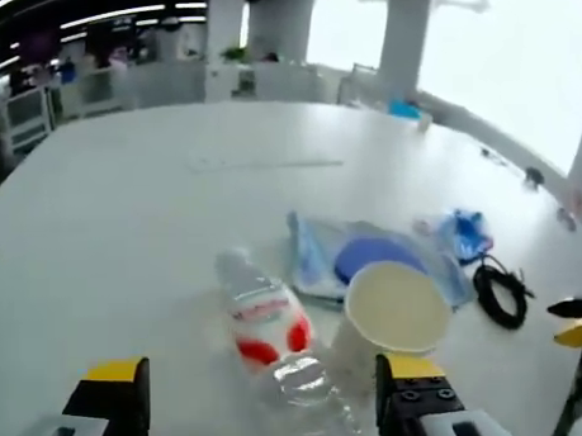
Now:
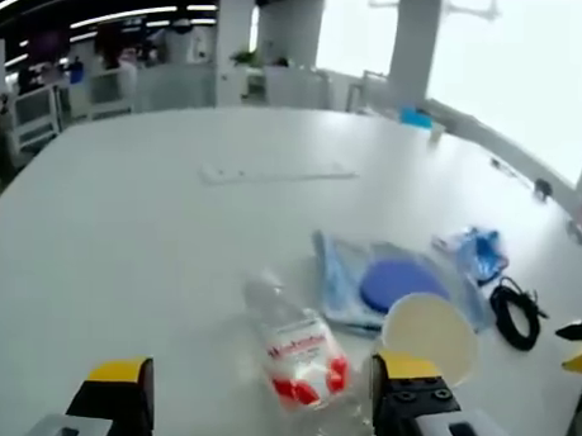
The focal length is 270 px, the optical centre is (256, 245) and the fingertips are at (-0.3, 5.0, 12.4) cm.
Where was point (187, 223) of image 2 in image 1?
[171, 210]
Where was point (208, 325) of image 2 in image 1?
[185, 299]
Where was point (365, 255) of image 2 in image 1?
[343, 235]
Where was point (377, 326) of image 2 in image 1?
[344, 297]
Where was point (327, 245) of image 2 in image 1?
[301, 224]
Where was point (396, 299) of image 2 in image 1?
[359, 269]
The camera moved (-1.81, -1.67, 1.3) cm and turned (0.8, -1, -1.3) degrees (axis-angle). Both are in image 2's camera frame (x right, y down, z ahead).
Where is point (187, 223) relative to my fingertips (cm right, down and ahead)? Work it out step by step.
Same point in image 1: (171, 210)
Lens distortion: too large to triangulate
Estimated depth: about 32.6 cm
Right of the camera: about -8.5 cm
Down from the camera: about -2.6 cm
Offset = (right, down, depth) - fingertips = (-8.5, -2.6, 32.6) - (-0.3, 5.0, 12.4) = (-8.2, -7.6, 20.2) cm
Would the fingertips close on that exact spot? no
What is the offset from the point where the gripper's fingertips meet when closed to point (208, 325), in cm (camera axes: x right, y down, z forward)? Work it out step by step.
Same point in image 1: (185, 299)
Lens distortion: small
Corrected for the turn = (185, 299) rotated by (-0.8, 1, 1.3) degrees = (189, 301)
Parallax in y = 301 - 325 = -24 px
Pixels from centre = 301 - 245 = 56 px
Depth = (focal length * move down - pixels from centre * move ahead) / parallax = (270 * (-1.67) - 56 * 1.3) / (-24) = (-450.9 - 72.8) / (-24) = -523.7 / (-24) = 21.8 cm
Right of the camera: about -4.0 cm
Down from the camera: about 6.7 cm
Offset = (right, down, depth) - fingertips = (-4.0, 6.7, 21.8) - (-0.3, 5.0, 12.4) = (-3.7, 1.7, 9.4) cm
Would the fingertips close on that exact spot? no
